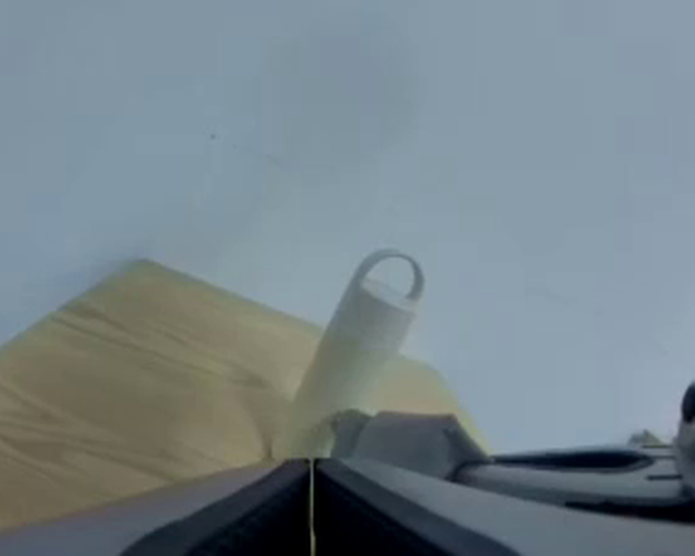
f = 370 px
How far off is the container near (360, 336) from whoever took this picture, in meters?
Somewhere near 0.271 meters.
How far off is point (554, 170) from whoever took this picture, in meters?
Somewhere near 0.673 meters.
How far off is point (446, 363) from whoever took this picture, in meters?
Somewhere near 0.754 meters.
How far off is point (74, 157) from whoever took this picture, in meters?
Somewhere near 0.528 meters.
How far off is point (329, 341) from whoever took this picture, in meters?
Somewhere near 0.284 meters.
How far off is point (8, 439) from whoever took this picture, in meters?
Somewhere near 0.183 meters.
